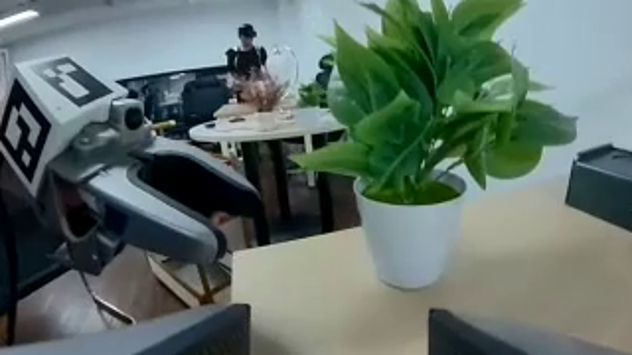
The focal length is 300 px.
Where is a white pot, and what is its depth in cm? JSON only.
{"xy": [411, 231], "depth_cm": 23.2}
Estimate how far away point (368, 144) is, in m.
0.23
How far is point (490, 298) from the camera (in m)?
0.23
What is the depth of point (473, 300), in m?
0.23
